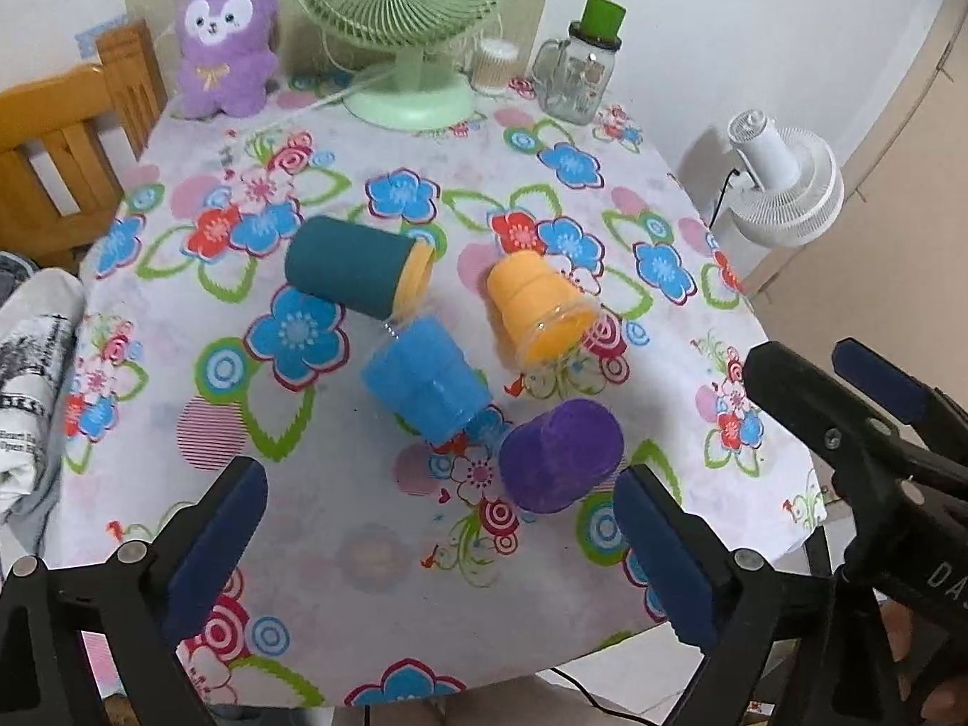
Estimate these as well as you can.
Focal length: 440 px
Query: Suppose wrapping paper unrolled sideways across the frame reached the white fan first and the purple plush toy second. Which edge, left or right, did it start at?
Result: right
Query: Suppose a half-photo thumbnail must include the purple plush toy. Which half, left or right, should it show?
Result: left
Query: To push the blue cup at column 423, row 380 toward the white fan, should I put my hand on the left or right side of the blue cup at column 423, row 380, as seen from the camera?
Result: left
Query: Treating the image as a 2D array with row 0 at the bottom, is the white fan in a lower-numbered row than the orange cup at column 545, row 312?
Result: no
